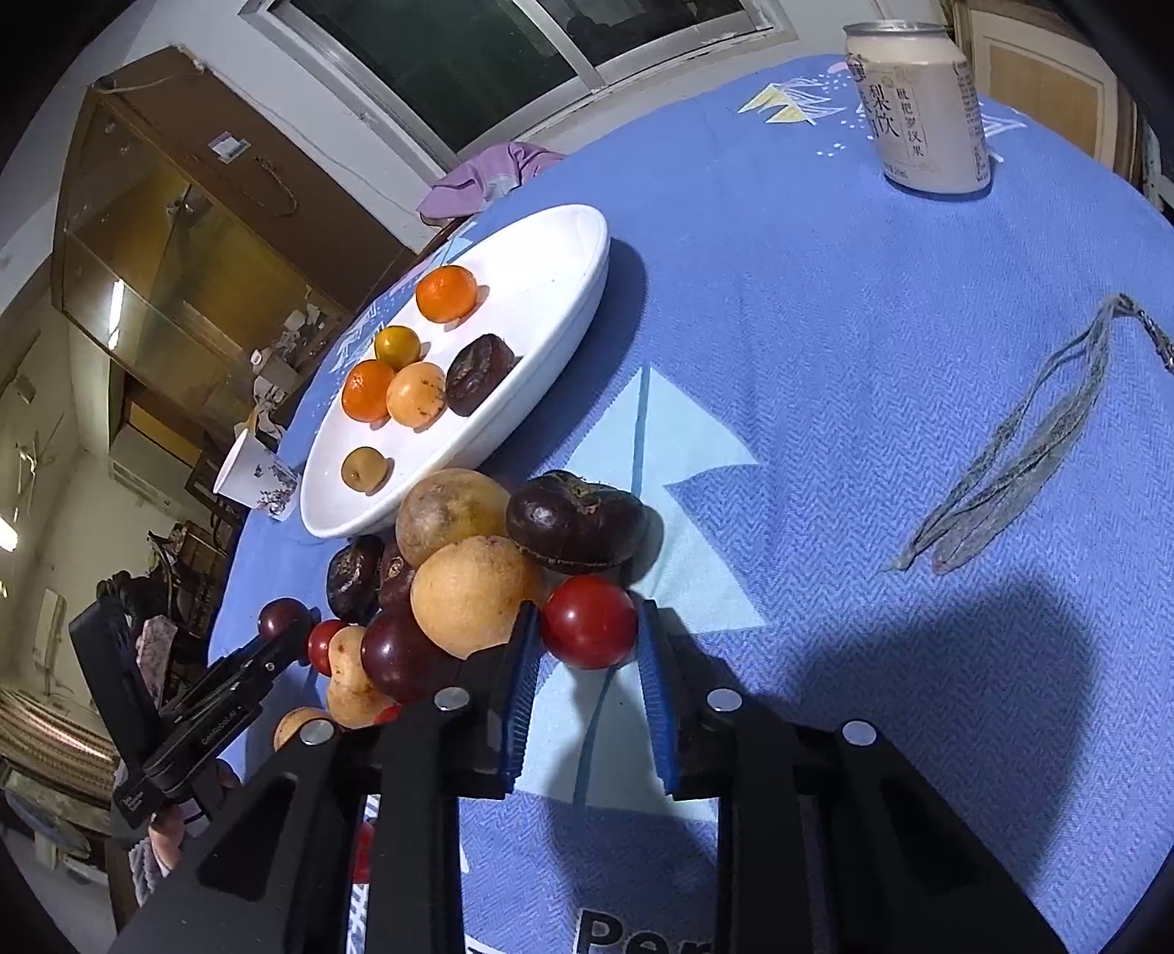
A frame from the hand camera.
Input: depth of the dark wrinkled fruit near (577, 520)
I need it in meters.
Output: 0.12 meters.
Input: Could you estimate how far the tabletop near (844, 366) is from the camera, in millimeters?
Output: 130 millimeters.
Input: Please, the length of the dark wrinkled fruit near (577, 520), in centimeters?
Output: 4 centimeters.
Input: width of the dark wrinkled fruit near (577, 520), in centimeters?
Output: 3 centimeters.
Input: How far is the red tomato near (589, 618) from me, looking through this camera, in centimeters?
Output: 11 centimeters.
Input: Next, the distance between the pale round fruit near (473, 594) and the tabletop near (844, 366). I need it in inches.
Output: 5 inches.
